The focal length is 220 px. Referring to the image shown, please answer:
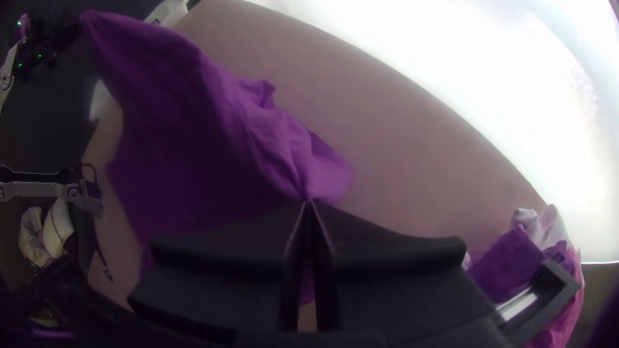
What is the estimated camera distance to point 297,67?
14.02 inches

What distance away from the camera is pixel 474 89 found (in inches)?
11.05

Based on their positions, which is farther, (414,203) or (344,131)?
(344,131)

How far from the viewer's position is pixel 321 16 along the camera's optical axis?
0.390 meters

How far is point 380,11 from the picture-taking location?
368mm

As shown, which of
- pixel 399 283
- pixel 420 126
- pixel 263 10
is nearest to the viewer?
pixel 399 283

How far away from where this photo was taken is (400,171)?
0.272 meters

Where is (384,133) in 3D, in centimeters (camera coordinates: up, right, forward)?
(2.0, 10.2, 29.2)

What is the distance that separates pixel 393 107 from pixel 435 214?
0.524 ft

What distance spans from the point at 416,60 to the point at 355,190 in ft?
0.773

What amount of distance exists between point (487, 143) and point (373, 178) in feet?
0.624

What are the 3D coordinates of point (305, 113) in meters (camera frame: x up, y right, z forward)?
(0.051, -0.006, 0.326)

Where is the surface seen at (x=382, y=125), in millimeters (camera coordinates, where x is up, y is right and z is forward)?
(30, 99, 296)

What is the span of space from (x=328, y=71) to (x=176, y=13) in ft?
1.948

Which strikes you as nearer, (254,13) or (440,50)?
(440,50)

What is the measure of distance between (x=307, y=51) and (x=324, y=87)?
88mm

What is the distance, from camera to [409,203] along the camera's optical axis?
0.845 ft

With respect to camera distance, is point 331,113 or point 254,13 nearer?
point 331,113

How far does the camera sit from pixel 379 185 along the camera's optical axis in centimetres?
27.3

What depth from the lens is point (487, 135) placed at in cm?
25.5

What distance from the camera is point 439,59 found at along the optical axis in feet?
1.016

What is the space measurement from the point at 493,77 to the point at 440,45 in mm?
116

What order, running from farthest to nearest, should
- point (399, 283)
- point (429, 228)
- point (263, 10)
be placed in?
point (263, 10), point (429, 228), point (399, 283)
